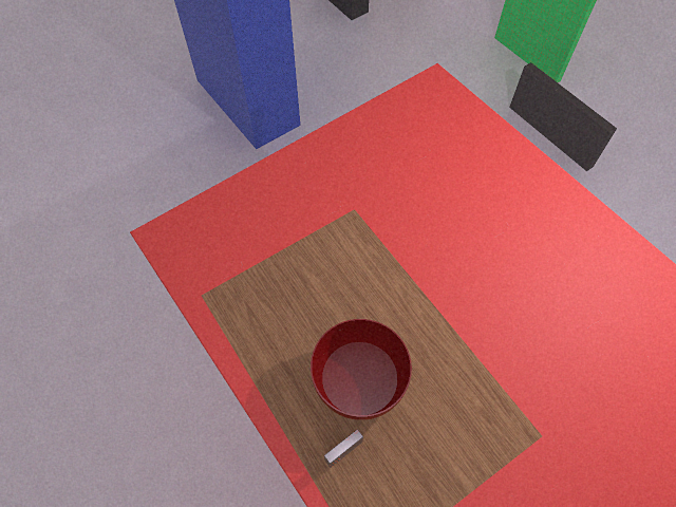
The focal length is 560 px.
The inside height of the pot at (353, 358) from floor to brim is 61 millimetres.
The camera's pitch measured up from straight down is 30 deg.
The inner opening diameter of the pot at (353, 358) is 152 millimetres.
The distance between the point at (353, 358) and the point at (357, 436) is 136 millimetres.
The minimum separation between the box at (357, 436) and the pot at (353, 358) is 13 millimetres.
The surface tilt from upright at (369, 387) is 90 deg.
